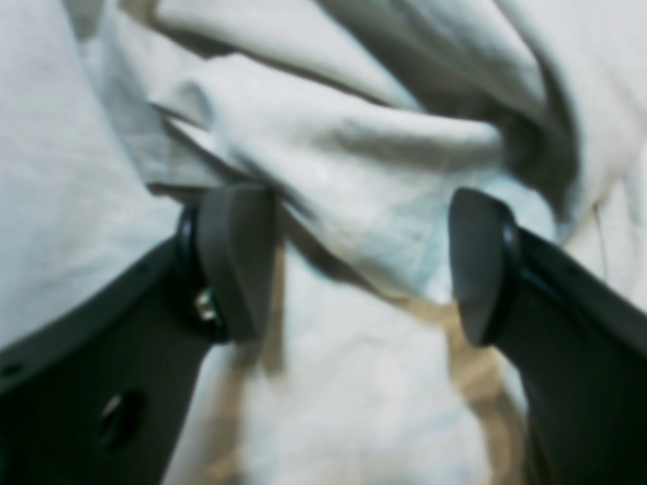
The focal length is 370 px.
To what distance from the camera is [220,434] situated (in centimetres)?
15.7

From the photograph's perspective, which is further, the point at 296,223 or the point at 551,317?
the point at 296,223

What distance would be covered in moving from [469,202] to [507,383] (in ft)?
0.348

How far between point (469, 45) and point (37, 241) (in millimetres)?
171

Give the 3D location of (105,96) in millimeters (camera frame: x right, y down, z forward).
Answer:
(-83, -56, 151)

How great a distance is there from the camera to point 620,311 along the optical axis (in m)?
0.058

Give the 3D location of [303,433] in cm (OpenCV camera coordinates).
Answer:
(-0.8, 8.0, 15.8)

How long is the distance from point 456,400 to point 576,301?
114 mm

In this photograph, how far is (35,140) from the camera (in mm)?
153

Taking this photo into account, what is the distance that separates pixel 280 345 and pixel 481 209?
0.102 metres

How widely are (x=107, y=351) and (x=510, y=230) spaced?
8.0 centimetres

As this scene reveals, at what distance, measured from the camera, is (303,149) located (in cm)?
11.6

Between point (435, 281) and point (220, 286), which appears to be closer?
point (220, 286)

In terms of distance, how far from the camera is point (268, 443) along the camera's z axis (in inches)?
6.21

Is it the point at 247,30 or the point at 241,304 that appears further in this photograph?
the point at 247,30

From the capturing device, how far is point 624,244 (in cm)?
15.8

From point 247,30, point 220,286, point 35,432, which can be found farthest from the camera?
point 247,30

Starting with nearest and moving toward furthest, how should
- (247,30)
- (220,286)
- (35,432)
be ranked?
1. (35,432)
2. (220,286)
3. (247,30)

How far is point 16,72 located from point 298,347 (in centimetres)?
15.2

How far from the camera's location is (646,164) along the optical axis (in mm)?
161

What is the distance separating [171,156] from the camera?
0.149 meters

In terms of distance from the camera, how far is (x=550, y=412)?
0.070 metres

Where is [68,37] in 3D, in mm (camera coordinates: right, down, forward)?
(-97, -78, 152)
